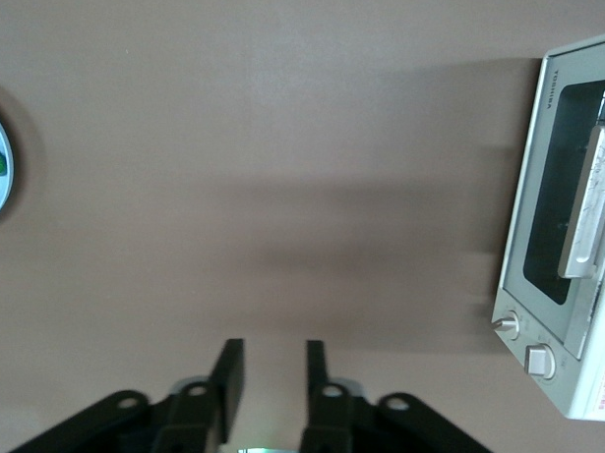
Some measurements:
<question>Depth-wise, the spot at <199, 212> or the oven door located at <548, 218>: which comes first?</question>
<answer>The oven door located at <548, 218> is closer.</answer>
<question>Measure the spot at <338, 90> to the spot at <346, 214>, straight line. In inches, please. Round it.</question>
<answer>I get 6 inches.</answer>
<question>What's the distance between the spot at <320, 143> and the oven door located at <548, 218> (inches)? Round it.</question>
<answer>They're about 11 inches apart.</answer>
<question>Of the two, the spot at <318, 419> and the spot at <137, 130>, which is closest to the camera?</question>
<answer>The nearer one is the spot at <318, 419>.</answer>
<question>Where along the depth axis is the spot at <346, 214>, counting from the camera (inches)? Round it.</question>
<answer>The spot at <346, 214> sits about 21 inches away.</answer>
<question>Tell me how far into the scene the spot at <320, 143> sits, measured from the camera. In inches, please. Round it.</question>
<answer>The depth is 20 inches.</answer>
